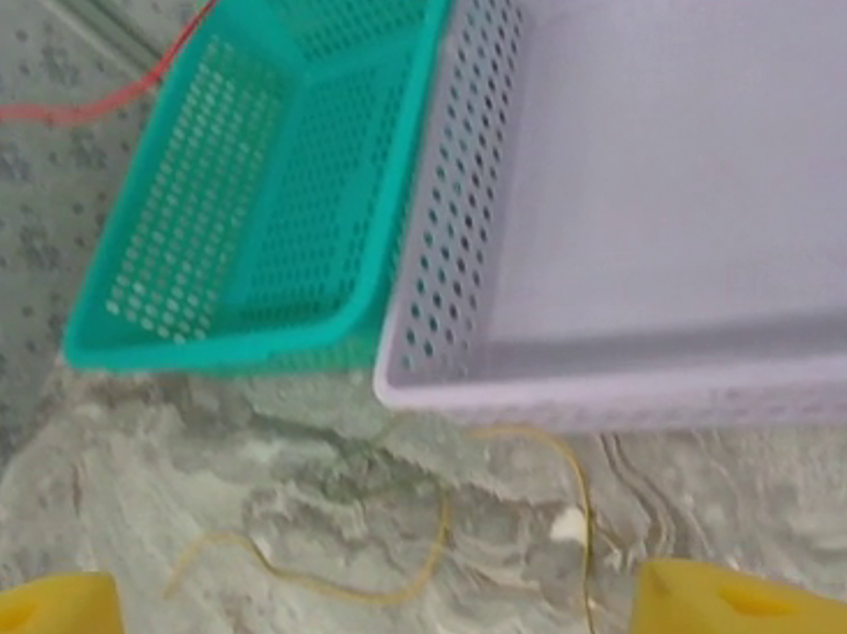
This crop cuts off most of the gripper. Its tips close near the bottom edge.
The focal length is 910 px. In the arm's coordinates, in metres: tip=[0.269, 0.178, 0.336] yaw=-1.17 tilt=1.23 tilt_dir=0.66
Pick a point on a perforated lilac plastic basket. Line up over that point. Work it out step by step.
Perforated lilac plastic basket: pixel (695, 214)
Going straight down, the gripper lands: below the picture
Gap right in the picture ≈ -0.008 m
Gap up in the picture ≈ 0.291 m
Picture right, in the arm's axes = (cos(yaw), sin(yaw)) = (cos(-1.17), sin(-1.17)) = (0.390, -0.921)
Picture up, in the arm's axes = (-sin(yaw), cos(yaw)) = (0.921, 0.390)
Move = gap right × picture right + gap up × picture up = -0.008 × (0.390, -0.921) + 0.291 × (0.921, 0.390) = (0.265, 0.121) m
Goal = tip + move = (0.269, 0.178) + (0.265, 0.121) = (0.534, 0.299) m
Length of the move = √(0.265² + 0.121²) = 0.291 m
Lined up before moving (within 0.02 m)? 0.291 ≥ 0.02, so no
